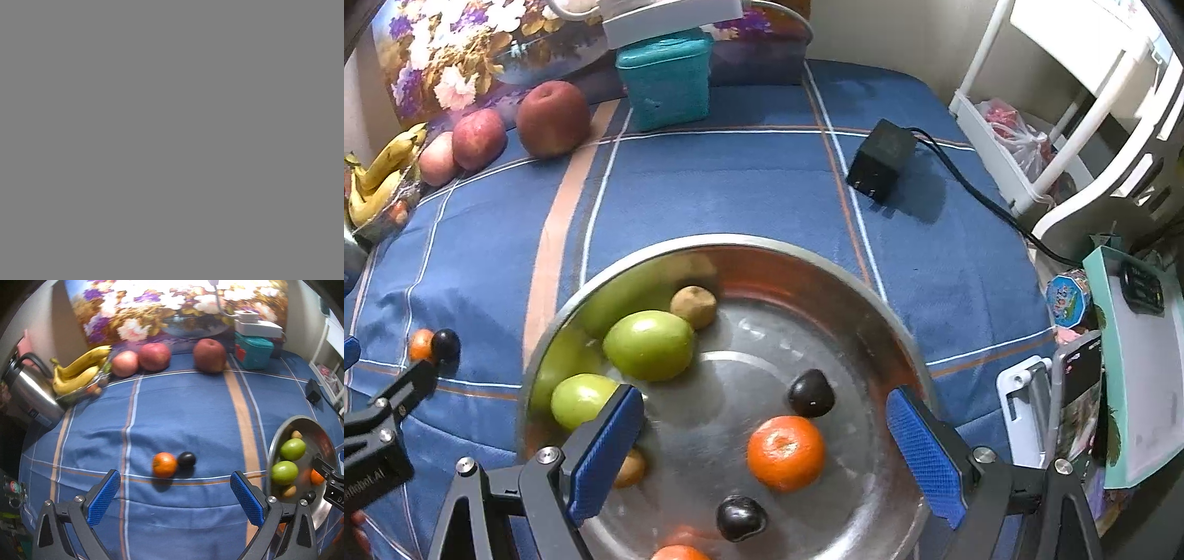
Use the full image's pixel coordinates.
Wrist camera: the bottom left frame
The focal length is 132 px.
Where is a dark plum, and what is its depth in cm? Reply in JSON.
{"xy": [187, 460], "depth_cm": 18.2}
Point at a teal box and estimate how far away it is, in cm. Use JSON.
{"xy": [253, 352], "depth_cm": 21.7}
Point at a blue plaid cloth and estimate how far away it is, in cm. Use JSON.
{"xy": [183, 409], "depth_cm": 23.9}
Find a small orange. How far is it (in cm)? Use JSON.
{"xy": [164, 464], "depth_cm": 17.7}
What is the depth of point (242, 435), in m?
0.201
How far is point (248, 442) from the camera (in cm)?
19.5
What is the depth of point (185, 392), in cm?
25.5
